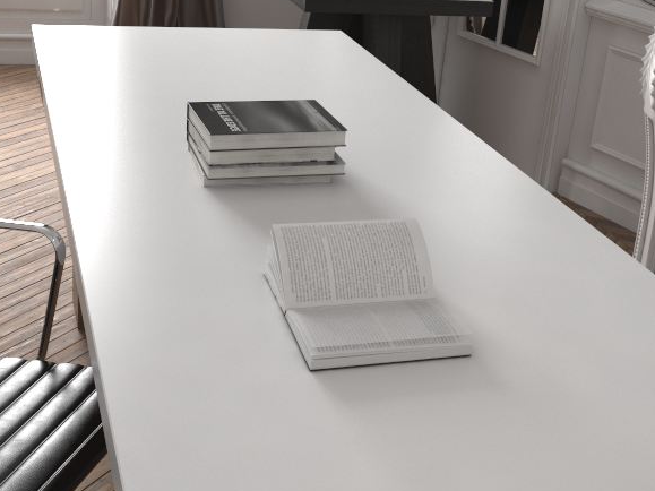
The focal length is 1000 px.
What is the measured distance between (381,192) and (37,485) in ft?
2.66

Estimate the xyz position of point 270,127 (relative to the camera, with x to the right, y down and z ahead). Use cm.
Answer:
(-10, -22, 183)

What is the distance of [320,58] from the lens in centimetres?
274

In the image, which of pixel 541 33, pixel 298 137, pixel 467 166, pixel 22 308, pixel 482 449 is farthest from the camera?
pixel 541 33

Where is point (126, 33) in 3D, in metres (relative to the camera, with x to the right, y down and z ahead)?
(-0.56, -0.59, 2.80)

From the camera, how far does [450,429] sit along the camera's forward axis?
1.19m

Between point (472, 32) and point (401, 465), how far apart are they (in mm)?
3392

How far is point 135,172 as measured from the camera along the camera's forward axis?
1.86 meters

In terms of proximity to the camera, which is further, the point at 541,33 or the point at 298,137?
the point at 541,33

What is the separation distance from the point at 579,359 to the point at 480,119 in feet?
10.0

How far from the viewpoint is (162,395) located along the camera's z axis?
122 centimetres

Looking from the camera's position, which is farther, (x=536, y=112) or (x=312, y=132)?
(x=536, y=112)

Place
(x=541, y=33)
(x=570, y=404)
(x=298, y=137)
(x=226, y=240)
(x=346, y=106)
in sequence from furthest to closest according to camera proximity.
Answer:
1. (x=541, y=33)
2. (x=346, y=106)
3. (x=298, y=137)
4. (x=226, y=240)
5. (x=570, y=404)

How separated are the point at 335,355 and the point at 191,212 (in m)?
0.53

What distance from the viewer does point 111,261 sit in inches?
60.2

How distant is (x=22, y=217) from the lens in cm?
344

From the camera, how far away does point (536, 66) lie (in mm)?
3971

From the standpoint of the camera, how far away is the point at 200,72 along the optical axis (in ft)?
8.22

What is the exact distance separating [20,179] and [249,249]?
2.37 meters

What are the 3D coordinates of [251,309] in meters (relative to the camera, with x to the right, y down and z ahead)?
(-0.11, 0.09, 1.43)

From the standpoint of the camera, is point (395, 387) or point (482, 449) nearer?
point (482, 449)

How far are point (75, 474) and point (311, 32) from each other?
1901 millimetres

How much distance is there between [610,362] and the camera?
1.36 m
